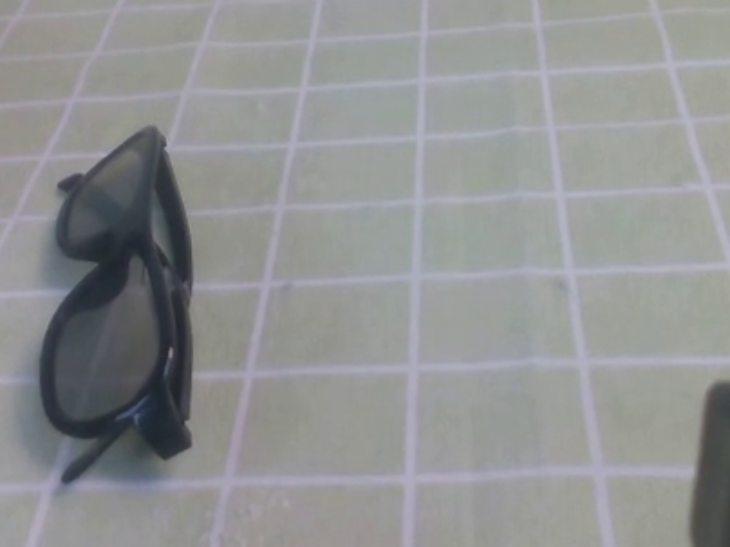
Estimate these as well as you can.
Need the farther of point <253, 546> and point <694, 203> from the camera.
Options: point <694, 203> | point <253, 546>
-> point <694, 203>
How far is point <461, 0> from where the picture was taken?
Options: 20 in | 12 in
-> 20 in
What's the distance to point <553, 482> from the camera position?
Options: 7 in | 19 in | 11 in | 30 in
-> 11 in
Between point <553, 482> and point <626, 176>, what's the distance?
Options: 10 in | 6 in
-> 6 in
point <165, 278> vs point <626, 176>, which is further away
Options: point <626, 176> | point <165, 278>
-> point <626, 176>
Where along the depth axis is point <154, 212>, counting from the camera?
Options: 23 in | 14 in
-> 14 in
